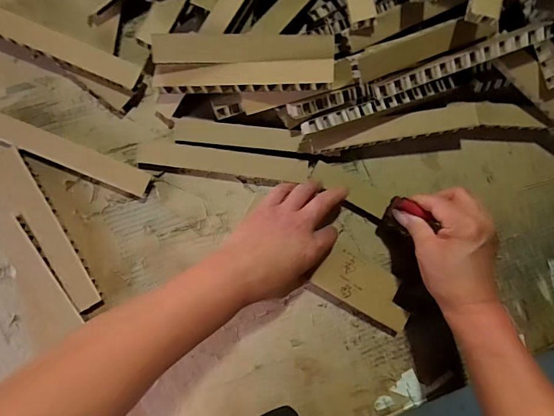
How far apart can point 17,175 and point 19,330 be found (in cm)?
17.6

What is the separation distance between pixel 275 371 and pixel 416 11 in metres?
0.448

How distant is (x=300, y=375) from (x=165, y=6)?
1.513ft

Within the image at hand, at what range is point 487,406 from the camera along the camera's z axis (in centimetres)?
33.0

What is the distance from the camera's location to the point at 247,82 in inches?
17.16

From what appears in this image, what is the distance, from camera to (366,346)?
476 millimetres

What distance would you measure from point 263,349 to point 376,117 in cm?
30.0

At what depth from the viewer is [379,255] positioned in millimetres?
489

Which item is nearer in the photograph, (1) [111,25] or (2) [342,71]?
(2) [342,71]

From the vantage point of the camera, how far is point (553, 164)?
0.517m

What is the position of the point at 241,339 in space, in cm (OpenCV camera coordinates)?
(-4.2, 15.4, 46.4)

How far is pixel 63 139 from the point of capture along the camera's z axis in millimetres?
471

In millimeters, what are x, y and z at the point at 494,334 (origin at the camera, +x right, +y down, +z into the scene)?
(191, 110, 342)

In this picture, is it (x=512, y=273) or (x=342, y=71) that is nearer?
(x=342, y=71)

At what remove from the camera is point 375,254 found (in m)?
0.487

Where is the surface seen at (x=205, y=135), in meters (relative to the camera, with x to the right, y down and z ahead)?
(-0.087, -0.089, 0.484)

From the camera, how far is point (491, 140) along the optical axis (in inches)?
20.27

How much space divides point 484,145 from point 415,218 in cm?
18.3

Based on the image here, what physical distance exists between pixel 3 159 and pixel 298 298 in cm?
38.3

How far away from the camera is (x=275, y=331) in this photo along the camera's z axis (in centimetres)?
46.9
